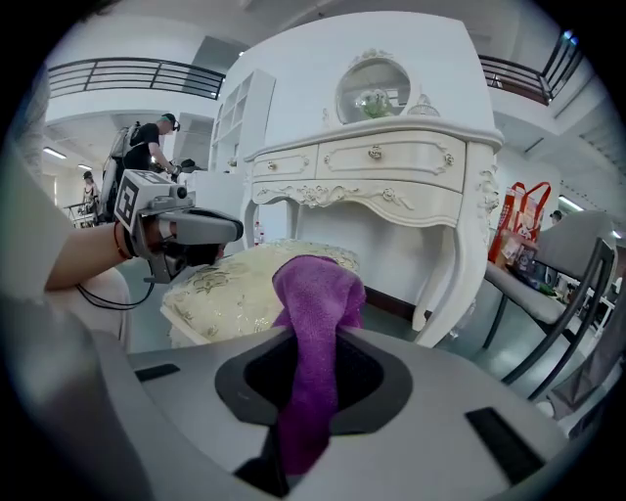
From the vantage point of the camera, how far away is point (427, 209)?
25.8 centimetres

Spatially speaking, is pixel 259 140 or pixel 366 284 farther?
pixel 259 140

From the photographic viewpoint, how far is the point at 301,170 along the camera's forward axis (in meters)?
0.474

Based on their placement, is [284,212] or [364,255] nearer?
[364,255]

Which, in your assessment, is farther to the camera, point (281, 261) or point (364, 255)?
point (364, 255)

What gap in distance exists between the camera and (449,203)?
0.775ft

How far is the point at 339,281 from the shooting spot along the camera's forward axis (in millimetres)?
111

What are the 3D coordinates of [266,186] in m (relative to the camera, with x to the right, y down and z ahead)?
(-0.205, -0.275, 0.578)

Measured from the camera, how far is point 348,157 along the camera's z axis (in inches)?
14.18

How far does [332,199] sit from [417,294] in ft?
2.174

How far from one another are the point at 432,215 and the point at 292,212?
0.879m

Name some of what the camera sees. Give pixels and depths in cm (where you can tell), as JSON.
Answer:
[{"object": "white dressing table", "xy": [381, 166], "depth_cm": 30.1}, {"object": "cloth", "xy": [315, 313], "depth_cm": 9.4}, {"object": "seat", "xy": [245, 284]}]

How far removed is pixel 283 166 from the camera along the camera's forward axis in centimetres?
51.2

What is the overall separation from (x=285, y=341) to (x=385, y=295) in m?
0.842

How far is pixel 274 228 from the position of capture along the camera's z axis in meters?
1.321

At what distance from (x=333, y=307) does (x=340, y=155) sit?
424mm

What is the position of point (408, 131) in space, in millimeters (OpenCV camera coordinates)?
(203, -262, 237)

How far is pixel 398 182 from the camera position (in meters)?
0.282
